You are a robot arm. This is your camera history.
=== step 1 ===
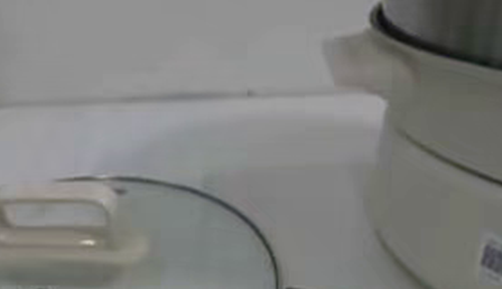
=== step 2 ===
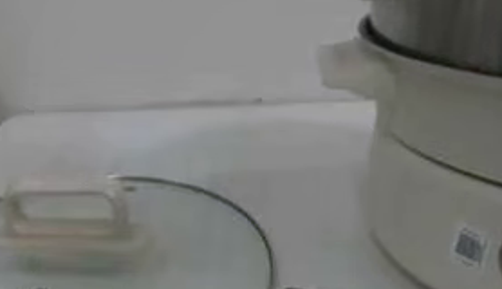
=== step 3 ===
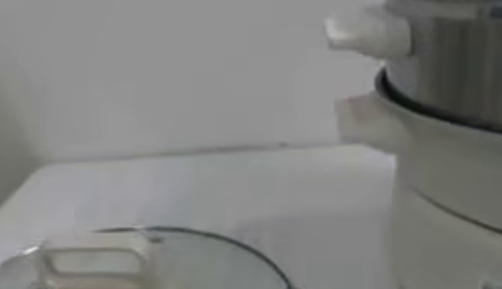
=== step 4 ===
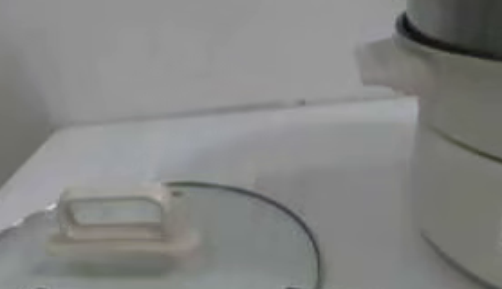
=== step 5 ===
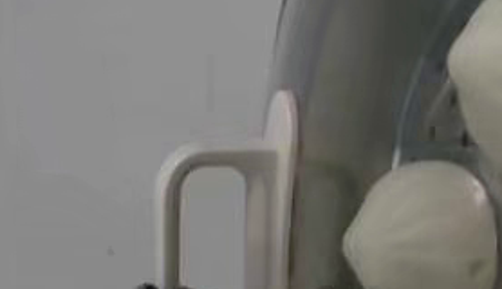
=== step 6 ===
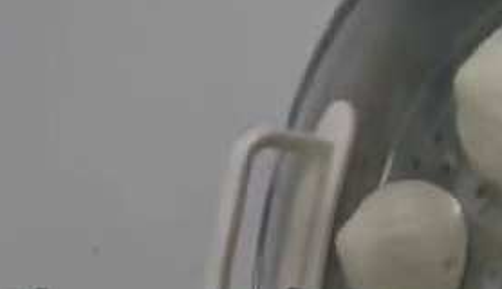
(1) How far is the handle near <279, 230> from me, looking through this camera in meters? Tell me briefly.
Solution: About 0.374 metres from the camera.
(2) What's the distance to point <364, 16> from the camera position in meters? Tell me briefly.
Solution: Roughly 0.332 metres.
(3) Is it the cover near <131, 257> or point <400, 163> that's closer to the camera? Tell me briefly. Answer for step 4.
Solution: The cover near <131, 257>.
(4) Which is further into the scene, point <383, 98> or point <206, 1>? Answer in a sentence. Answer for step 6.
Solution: The farther one is point <206, 1>.
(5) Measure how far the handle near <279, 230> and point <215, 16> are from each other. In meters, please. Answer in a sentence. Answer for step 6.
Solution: That's roughly 0.264 metres.
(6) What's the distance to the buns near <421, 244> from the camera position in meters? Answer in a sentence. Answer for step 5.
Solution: The camera is 0.265 metres from the buns near <421, 244>.
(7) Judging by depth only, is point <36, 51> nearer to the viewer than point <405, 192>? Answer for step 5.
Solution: no
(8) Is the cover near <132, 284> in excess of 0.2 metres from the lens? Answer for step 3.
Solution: yes
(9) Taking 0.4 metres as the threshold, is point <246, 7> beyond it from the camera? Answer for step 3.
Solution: yes
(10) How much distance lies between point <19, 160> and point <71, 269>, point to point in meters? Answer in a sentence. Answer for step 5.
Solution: That's roughly 0.108 metres.
